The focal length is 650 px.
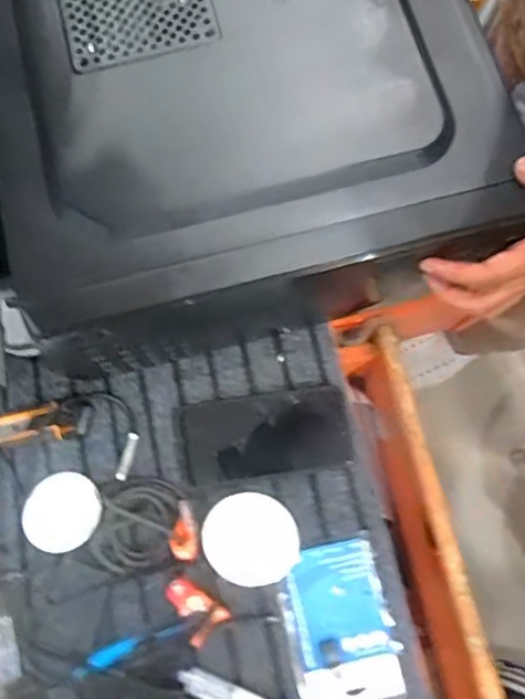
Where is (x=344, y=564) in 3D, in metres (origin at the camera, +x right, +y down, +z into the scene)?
(0.071, 0.193, 0.609)

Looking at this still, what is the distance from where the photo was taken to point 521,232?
0.553 metres

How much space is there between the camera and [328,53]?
1.714 ft

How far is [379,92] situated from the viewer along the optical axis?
1.697ft

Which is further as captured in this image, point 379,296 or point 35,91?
point 379,296

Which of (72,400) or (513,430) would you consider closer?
(72,400)

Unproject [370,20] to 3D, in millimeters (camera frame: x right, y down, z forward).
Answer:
(86, -266, 520)

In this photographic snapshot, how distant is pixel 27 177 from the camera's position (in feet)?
1.613

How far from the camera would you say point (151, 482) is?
0.625 metres

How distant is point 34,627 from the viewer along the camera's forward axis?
593 millimetres

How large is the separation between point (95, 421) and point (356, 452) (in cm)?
25.5

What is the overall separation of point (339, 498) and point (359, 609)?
96mm

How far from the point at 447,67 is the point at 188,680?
569 mm

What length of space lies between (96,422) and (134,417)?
3.6 centimetres

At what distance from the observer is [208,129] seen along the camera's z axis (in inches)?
19.83

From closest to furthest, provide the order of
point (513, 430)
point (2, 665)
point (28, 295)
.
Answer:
point (28, 295) → point (2, 665) → point (513, 430)

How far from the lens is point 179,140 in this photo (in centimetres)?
50.0

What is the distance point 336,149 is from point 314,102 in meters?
0.050

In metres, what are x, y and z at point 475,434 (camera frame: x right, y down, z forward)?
(0.450, 0.177, 1.443)

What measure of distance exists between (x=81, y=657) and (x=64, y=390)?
0.240 meters

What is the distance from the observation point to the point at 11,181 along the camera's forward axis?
494 millimetres

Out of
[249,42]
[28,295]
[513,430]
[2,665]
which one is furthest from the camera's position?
[513,430]

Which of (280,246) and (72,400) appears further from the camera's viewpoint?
(72,400)
